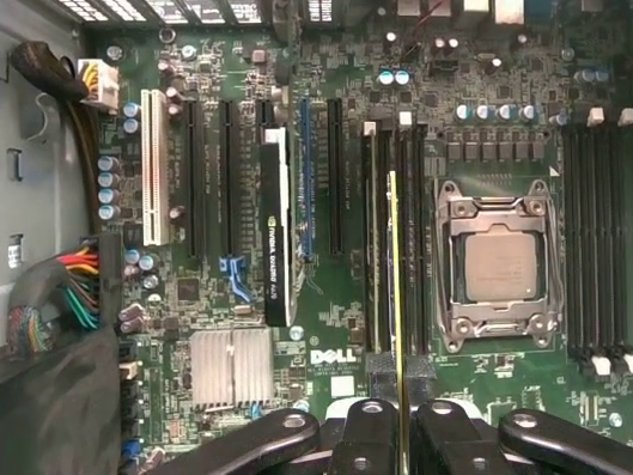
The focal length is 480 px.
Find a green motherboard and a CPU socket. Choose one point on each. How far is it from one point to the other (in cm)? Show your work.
Green motherboard: at (190, 294), depth ≈ 27.2 cm
CPU socket: at (495, 274), depth ≈ 28.0 cm
Gap in the image plane ≈ 17.8 cm
Depth gap = 28.0 - 27.2 = 0.8 cm
Distance = sqrt(gap in the image plane^2 + depth gap^2) = sqrt(17.8^2 + 0.8^2) = 17.8 cm
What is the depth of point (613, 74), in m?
0.30
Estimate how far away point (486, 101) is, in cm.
28.8
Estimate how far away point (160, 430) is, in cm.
27.1
